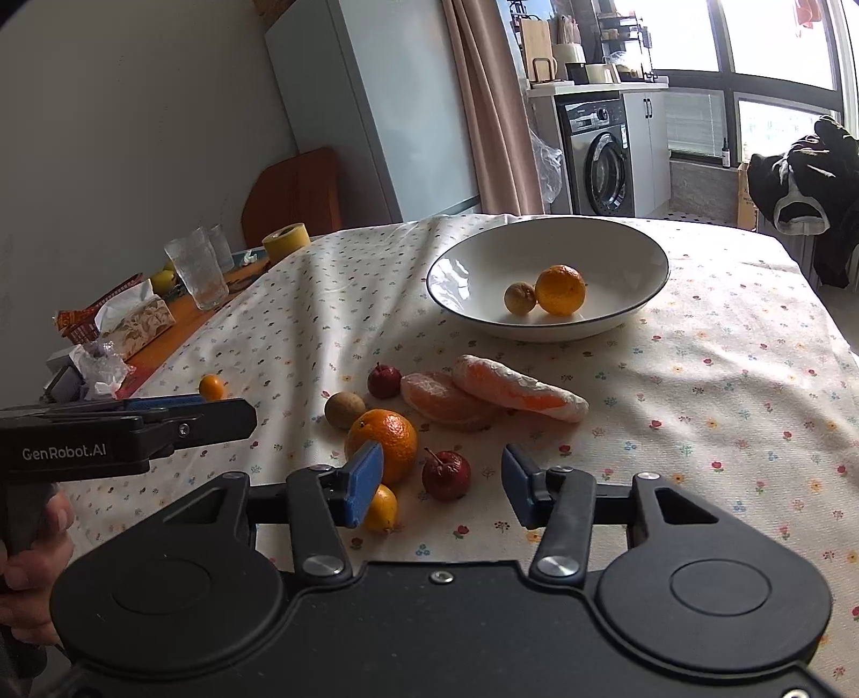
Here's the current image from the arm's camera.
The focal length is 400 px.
Measured from the camera, the closer of the small red fruit @ column 447, row 474 and the white bowl @ column 639, row 258 is the small red fruit.
Comparing the brown round fruit @ column 345, row 409 and the little yellow-orange fruit @ column 383, row 509, the more distant object is the brown round fruit.
The distance separating the white bowl @ column 639, row 258 and the small tan fruit @ column 519, row 298 is roughly one hundred twenty millimetres.
From the look of it, the small tan fruit @ column 519, row 298 is three hundred five millimetres from the camera.
The physical width of the small tan fruit @ column 519, row 298 comes out to twenty-six millimetres.
